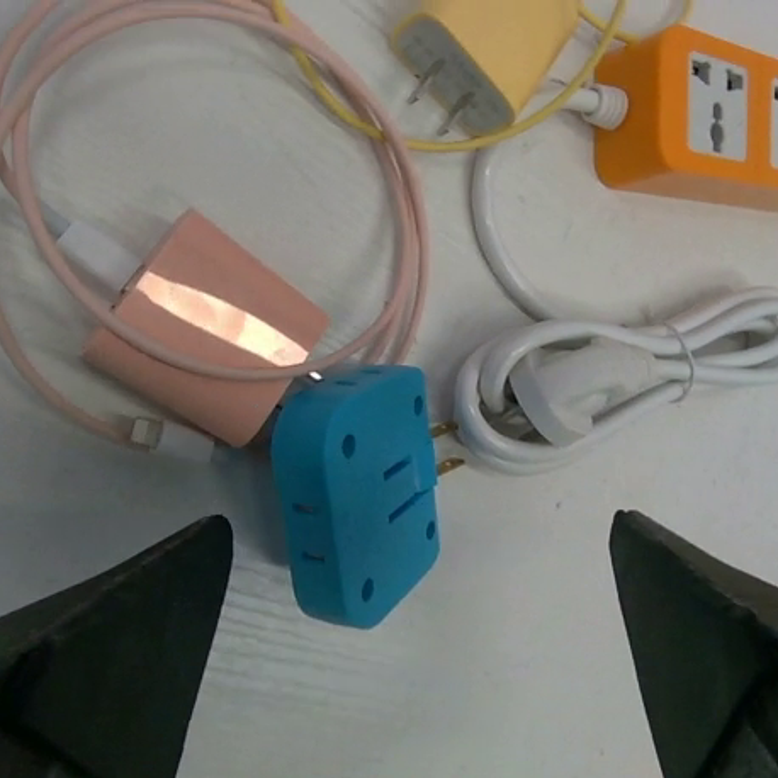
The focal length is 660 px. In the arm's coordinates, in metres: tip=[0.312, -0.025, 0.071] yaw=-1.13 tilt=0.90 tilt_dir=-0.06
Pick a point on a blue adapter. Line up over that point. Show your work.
Blue adapter: at (352, 445)
Going straight down, the gripper lands at: (373, 501)
Gap right in the picture ≈ -0.007 m
Gap up in the picture ≈ 0.015 m
Picture right, in the arm's axes = (cos(yaw), sin(yaw)) = (cos(-1.13), sin(-1.13)) = (0.427, -0.904)
Picture up, in the arm's axes = (-sin(yaw), cos(yaw)) = (0.904, 0.427)
Move = gap right · picture right + gap up · picture up = -0.007 · (0.427, -0.904) + 0.015 · (0.904, 0.427) = (0.011, 0.013) m
New position = tip + move = (0.312, -0.025) + (0.011, 0.013) = (0.323, -0.012) m
Distance to move = √(0.011² + 0.013²) = 0.017 m
Lined up to begin with (within 0.02 m)? 0.017 < 0.02, so yes
